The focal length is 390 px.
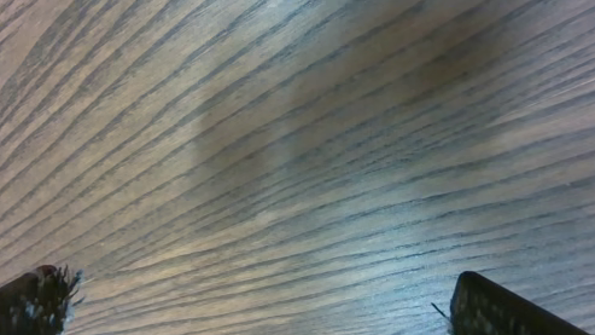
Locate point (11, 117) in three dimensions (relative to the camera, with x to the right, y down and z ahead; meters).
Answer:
(-0.136, -0.023, 0.173)

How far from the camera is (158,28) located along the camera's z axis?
0.470ft

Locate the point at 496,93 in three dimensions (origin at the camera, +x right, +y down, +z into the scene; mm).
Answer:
(65, -24, 132)

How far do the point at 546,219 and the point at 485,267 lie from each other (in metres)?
0.028

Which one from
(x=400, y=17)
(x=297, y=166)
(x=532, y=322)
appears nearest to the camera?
(x=532, y=322)

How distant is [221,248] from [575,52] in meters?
0.150

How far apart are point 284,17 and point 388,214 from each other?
0.275 feet

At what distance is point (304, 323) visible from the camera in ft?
0.614

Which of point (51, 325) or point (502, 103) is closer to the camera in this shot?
point (51, 325)

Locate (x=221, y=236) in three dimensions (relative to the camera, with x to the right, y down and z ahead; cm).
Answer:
(-3.5, 3.1, 17.6)

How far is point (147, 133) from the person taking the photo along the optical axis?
0.162 meters

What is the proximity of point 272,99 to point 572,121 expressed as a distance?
9.9 centimetres

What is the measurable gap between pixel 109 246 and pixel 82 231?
0.016m

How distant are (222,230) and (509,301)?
0.120 m

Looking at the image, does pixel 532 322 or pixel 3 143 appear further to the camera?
pixel 3 143

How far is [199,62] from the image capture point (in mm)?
146

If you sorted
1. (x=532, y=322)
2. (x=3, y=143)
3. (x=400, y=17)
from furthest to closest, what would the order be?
1. (x=3, y=143)
2. (x=400, y=17)
3. (x=532, y=322)

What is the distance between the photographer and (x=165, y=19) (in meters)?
0.141

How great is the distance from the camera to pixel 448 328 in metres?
0.173

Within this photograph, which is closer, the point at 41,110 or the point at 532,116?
the point at 532,116

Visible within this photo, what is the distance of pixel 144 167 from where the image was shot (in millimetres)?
170

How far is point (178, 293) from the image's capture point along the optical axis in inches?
7.71

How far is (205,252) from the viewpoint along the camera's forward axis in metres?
0.182
